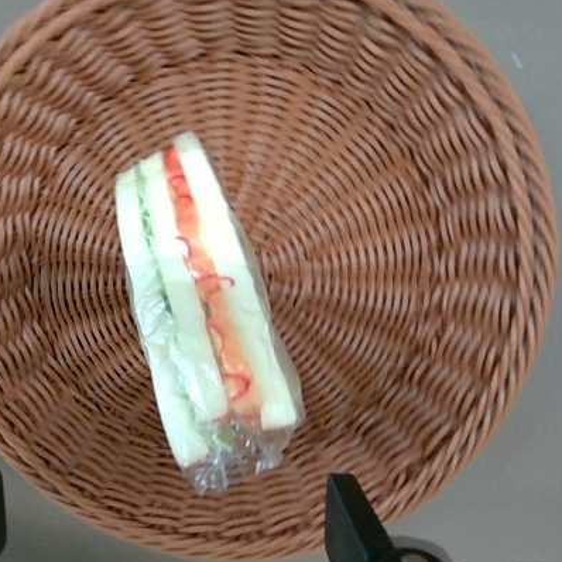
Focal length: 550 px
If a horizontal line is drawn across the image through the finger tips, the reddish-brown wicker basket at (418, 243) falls above it.
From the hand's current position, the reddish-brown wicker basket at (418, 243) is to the right.
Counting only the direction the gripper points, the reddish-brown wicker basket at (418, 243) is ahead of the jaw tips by 13.6 cm.
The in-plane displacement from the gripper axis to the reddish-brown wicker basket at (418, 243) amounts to 12.3 cm right and 6.4 cm up.
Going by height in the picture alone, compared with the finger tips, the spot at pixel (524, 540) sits lower.
